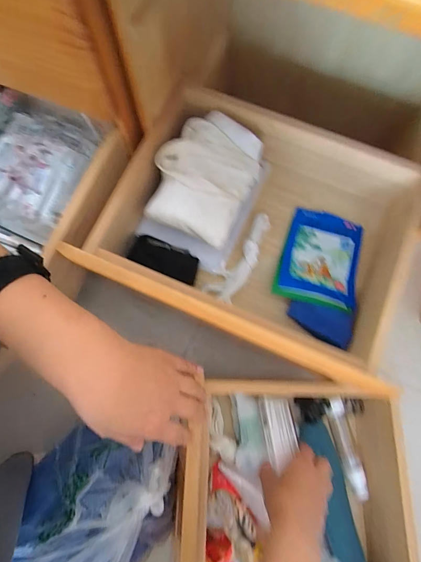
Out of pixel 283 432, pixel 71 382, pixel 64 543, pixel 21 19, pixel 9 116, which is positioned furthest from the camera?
pixel 9 116

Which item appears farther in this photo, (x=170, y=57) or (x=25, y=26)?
(x=170, y=57)

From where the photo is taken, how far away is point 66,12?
0.867 feet

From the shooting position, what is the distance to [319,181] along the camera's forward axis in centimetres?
48.6

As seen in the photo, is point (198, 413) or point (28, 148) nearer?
point (198, 413)

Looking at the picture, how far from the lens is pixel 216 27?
0.565 m

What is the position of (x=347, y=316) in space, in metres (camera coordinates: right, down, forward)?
(0.187, 0.047, 0.410)

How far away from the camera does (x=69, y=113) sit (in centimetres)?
48.8

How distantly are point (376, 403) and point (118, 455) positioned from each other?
1.466 ft

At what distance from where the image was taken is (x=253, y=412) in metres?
0.459

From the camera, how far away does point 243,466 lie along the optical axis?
1.449 ft

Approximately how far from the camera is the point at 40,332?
0.696ft

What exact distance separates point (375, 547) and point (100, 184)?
66.2cm

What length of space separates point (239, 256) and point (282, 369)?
0.209 m

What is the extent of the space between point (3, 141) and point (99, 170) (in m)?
0.187

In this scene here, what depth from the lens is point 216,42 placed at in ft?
1.967

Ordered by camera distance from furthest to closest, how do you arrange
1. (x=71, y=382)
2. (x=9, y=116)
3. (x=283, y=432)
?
(x=9, y=116) → (x=283, y=432) → (x=71, y=382)

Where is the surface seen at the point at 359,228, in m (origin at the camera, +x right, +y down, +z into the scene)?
(0.243, -0.086, 0.486)

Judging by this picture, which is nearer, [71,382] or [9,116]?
[71,382]

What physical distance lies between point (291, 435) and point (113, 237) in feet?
1.262

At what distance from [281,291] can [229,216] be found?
0.132 meters

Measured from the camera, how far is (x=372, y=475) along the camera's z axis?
0.503 metres

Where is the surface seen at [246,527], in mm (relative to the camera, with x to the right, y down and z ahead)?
(47, 321, 404)
